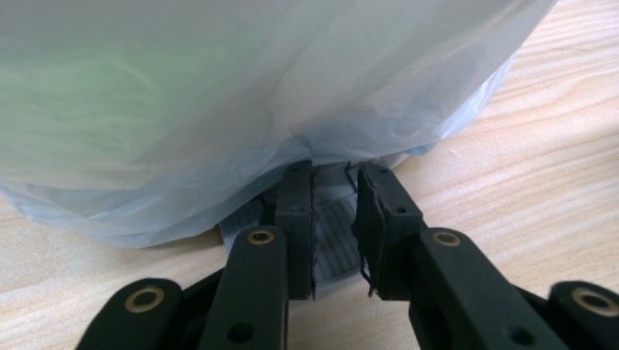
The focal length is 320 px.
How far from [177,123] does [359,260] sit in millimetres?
66

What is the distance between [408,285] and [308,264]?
0.025m

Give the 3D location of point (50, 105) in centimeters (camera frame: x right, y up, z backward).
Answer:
(-5.8, 1.5, -7.0)

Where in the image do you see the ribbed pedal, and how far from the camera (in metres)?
[335,236], 0.103 metres

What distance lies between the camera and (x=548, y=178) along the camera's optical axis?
0.145 metres

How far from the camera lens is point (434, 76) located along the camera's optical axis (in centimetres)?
9.2

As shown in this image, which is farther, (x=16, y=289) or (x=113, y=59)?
(x=16, y=289)

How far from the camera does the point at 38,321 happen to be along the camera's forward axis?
0.101 metres

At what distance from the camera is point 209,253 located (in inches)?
3.98

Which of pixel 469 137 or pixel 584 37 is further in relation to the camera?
pixel 584 37

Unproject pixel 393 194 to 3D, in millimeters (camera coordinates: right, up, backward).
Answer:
(22, -5, -82)

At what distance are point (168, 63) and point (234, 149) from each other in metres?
0.028

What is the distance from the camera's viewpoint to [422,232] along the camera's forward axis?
0.070m

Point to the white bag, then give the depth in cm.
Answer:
(219, 110), 7.8 cm

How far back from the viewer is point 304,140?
9.4 centimetres

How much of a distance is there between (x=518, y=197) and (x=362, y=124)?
90 mm

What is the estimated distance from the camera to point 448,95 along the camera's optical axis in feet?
0.325

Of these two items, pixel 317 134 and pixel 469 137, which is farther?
pixel 469 137

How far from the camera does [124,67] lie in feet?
0.226
